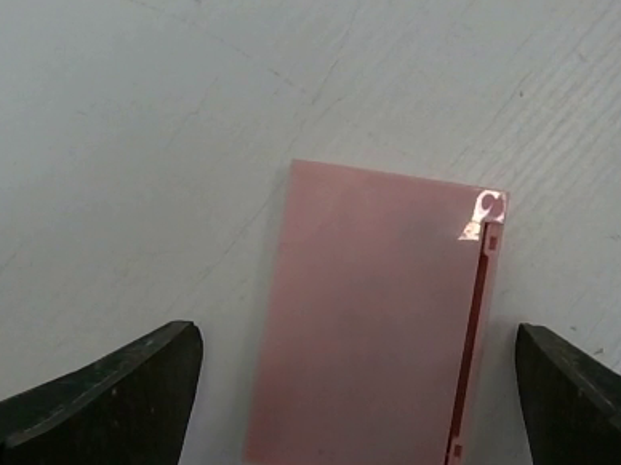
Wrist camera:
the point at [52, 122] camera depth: 7 inches.
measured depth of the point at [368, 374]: 6 inches.
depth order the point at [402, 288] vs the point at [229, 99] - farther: The point at [229, 99].
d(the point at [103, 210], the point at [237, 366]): 2 inches.
